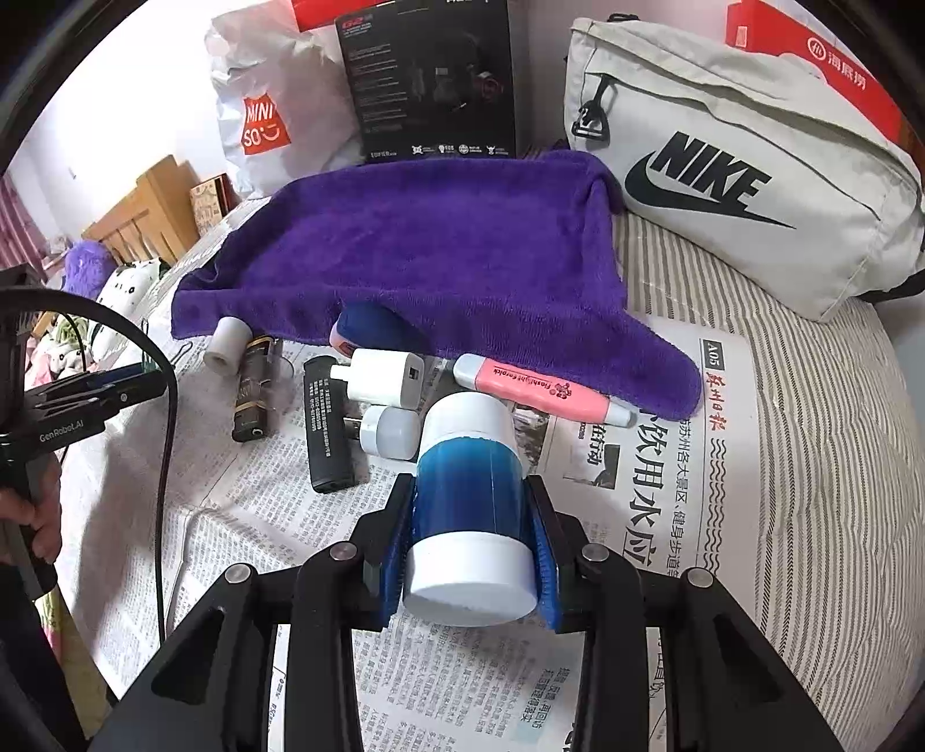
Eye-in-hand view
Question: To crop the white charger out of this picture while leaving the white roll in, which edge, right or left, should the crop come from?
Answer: Right.

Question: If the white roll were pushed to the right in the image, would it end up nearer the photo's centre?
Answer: Yes.

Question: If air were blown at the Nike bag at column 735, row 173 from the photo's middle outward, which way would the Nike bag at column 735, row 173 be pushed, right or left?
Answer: Right.

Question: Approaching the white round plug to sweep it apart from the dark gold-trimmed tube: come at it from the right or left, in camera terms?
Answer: Left.

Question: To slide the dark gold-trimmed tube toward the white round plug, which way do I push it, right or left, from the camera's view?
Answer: Right.

